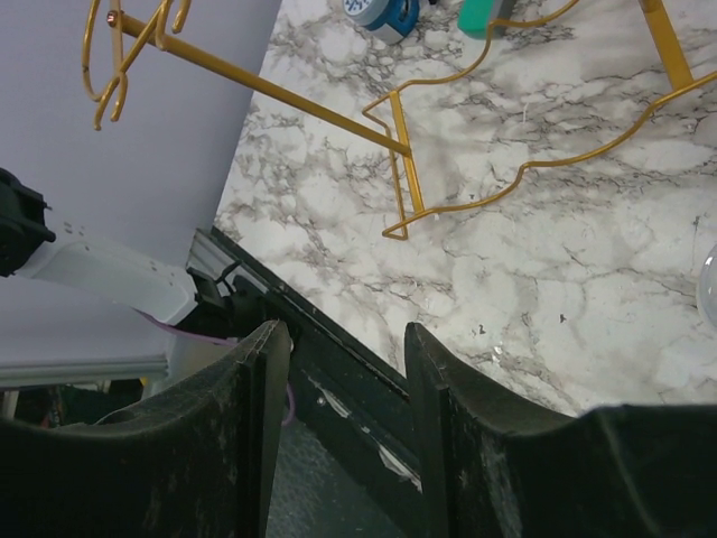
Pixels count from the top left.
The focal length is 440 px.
**Question:** depth of pixel <661, 129>
Roughly is fine.
**Answer:** 0.34 m

**Question:** what is the distance from camera to pixel <81, 365> minus the distance to pixel <605, 77>
Roughly is fine.
**Answer:** 0.43 m

**Question:** Depth reading at pixel <429, 433>? Roughly is fine.
**Answer:** 0.09 m

**Question:** Give me the range from the camera to pixel <8, 356>. Roughly is fine.
**Answer:** 0.75 m

**Question:** Is pixel <545, 64> out past 0.3 m from the camera? Yes or no?
**Answer:** yes

**Question:** How far does pixel <227, 75> lie from the point of view of this shot? Roughly is fine.
**Answer:** 0.30 m

**Question:** Measure the straight-line distance from pixel <81, 365> to pixel <227, 75>. Roughly is fine.
**Answer:** 0.74 m

